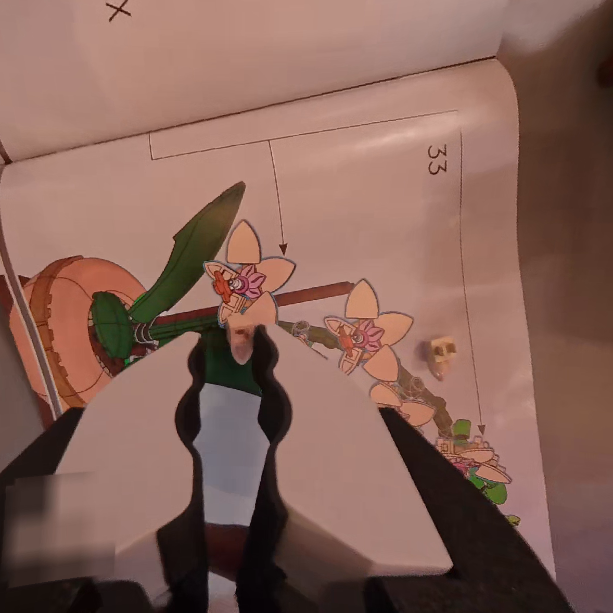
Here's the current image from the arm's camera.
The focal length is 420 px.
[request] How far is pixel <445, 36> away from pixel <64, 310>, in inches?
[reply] 6.2 in
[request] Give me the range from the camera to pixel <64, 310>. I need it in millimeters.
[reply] 136 mm
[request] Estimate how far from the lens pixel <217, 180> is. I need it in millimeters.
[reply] 148 mm
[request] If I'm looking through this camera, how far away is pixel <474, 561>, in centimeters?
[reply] 6.4 cm
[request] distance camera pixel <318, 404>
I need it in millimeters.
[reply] 94 mm
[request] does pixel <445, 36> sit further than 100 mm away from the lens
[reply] Yes
